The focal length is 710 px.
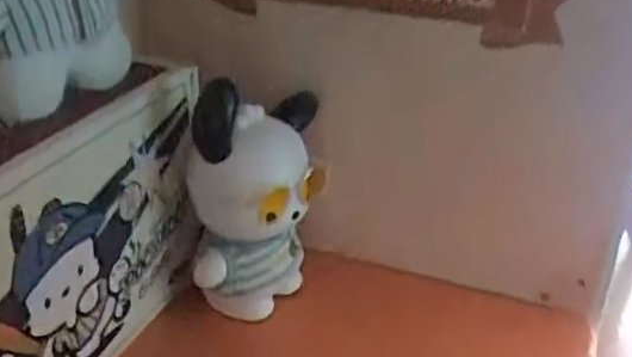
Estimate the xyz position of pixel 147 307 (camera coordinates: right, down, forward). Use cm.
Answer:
(-13.3, 10.2, 55.9)

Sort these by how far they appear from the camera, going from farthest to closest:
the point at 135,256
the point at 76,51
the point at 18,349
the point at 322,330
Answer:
the point at 322,330 > the point at 135,256 > the point at 76,51 > the point at 18,349

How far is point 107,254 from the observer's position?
1.590ft

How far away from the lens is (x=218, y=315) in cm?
57.3

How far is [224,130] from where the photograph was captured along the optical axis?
48.8 centimetres

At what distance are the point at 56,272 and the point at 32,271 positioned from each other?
22 mm

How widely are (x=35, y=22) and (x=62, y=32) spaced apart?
21 mm

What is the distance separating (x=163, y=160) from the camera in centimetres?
53.1

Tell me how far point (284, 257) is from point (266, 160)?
92 millimetres

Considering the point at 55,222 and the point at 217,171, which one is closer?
the point at 55,222

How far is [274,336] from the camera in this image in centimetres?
59.9

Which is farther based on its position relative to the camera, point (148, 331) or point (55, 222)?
point (148, 331)

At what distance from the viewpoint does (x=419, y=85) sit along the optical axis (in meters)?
0.532

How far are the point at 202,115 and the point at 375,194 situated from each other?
0.689 ft

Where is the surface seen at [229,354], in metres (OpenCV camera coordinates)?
(-0.071, 0.144, 0.583)

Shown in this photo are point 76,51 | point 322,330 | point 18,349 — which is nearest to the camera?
point 18,349

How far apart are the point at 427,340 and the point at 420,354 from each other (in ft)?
0.045

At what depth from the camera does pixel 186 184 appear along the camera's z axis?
1.758 feet

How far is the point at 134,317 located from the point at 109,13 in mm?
226

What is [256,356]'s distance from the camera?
1.948 feet

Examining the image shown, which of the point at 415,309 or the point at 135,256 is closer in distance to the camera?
the point at 135,256

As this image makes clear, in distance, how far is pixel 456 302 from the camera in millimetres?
661

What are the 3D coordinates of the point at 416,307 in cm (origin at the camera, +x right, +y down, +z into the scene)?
(9.2, 11.8, 64.8)
